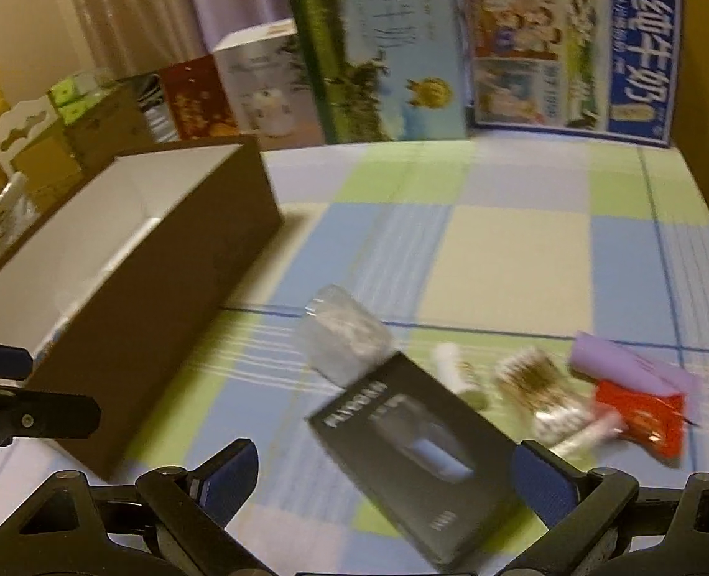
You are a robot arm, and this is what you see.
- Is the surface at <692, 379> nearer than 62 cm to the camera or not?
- yep
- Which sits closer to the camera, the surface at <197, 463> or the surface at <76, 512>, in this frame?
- The nearer one is the surface at <76, 512>.
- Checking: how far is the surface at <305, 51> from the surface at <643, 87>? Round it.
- My estimate is 43 cm.
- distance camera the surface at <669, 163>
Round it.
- Somewhere near 48 cm.
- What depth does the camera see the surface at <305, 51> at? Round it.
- That's 56 cm.
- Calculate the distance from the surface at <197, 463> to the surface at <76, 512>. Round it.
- About 28 cm, straight-line.
